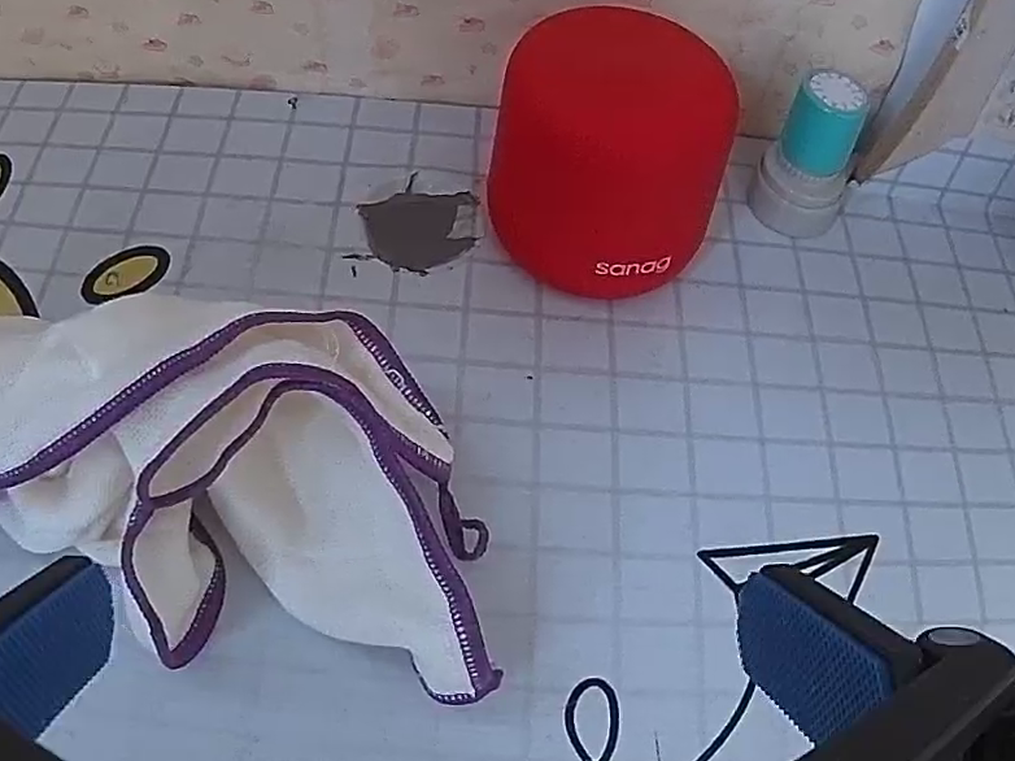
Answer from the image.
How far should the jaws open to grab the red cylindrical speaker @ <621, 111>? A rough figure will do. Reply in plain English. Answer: Edge to edge, the red cylindrical speaker @ <621, 111> spans 7 cm.
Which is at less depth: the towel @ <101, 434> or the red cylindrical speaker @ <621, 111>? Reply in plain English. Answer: Between the red cylindrical speaker @ <621, 111> and the towel @ <101, 434>, the nearer to the camera turns out to be the towel.
